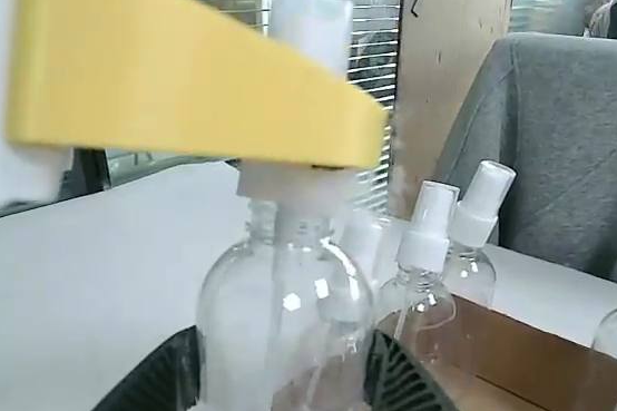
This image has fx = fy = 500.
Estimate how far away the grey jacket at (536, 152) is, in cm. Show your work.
Real size ≈ 19.8 cm
Endpoints: (536, 33), (536, 255)
Size in the image = 255 - 33 = 222 px
Depth = focal length * real size / size in the image = 500 * 19.8 / 222 = 44.6 cm
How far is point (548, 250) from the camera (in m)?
0.473
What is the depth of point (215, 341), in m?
0.119
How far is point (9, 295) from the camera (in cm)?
45.8
